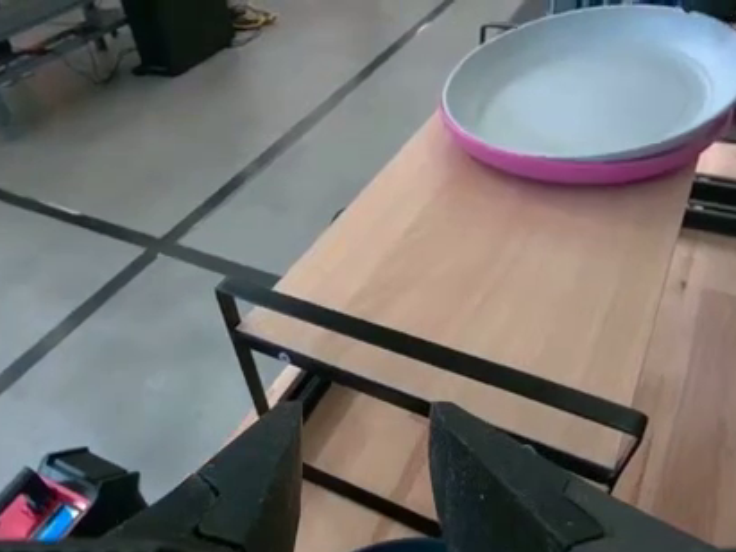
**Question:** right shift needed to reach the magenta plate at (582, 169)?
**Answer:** Yes.

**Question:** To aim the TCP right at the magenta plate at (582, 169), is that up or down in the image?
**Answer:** up

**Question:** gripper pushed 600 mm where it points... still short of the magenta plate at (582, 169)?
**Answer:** No.

